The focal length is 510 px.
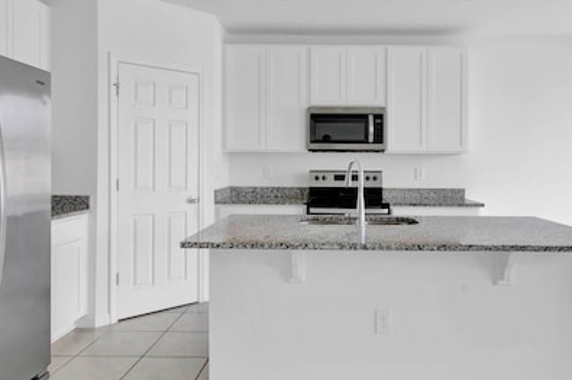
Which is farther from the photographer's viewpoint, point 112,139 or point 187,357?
point 112,139

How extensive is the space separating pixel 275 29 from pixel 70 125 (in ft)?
6.93

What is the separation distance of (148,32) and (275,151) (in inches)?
61.5

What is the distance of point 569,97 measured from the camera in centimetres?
485

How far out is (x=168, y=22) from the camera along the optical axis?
4074 millimetres

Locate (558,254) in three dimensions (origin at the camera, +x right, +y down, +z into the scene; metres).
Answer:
(1.32, 0.31, 2.41)

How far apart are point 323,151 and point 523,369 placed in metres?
2.70

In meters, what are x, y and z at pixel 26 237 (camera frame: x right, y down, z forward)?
(-1.28, 0.23, 2.62)

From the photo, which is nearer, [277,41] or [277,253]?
[277,253]

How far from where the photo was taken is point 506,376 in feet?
8.09

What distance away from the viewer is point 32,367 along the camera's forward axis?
274 cm

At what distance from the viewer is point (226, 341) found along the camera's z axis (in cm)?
257

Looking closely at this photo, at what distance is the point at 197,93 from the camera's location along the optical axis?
4272mm

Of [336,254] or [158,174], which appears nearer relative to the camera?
[336,254]

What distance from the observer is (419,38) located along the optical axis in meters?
4.87

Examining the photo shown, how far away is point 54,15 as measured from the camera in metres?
3.70

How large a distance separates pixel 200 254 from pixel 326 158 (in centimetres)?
154

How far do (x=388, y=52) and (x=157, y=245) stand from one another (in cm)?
266

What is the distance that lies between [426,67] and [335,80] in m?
0.86

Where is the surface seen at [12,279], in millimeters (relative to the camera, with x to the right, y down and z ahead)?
(-1298, 418, 2532)

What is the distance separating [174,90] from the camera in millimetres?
4132

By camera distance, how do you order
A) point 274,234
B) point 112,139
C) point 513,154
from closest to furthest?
point 274,234
point 112,139
point 513,154

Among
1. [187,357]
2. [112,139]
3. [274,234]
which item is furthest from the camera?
[112,139]
